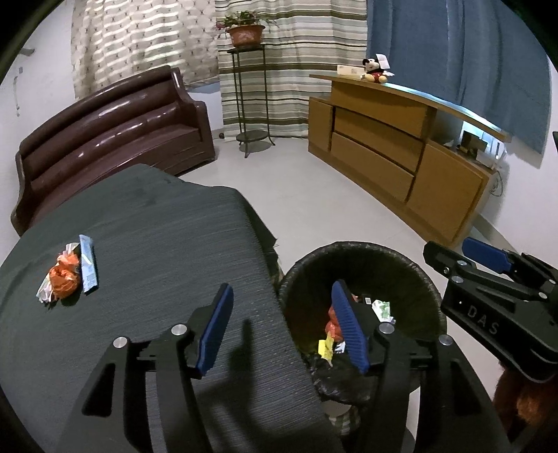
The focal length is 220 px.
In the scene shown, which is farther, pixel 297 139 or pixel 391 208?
pixel 297 139

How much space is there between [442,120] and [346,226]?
2.369 feet

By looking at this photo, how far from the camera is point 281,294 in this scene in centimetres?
25.5

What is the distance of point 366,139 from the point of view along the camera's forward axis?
1.038 metres

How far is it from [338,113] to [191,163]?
1142 mm

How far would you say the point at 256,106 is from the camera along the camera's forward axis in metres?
1.645

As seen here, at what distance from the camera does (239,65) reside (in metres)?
1.273

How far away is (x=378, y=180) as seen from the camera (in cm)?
108.7

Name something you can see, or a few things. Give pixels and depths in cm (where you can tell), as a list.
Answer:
- dark cloth-covered table (146, 223): 21.6 cm
- brown sofa (115, 129): 126.0 cm
- light blue sachet (88, 263)
- orange crumpled wrapper (65, 277)
- wooden cabinet (394, 146): 88.2 cm
- Mickey toy (377, 71): 88.4 cm

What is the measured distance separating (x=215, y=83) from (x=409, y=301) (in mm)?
2236

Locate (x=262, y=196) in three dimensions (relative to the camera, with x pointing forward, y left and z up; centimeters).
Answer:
(125.6, 12.0, 22.7)

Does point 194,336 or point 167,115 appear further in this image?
point 167,115

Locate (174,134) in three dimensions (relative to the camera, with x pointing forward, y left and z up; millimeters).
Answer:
(1358, 835, 766)

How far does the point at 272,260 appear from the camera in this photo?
34.2 cm

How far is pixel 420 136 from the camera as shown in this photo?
700mm

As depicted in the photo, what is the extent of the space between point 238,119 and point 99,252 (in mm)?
1946

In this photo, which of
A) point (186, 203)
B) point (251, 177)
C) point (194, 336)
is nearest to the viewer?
point (194, 336)

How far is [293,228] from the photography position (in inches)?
41.38
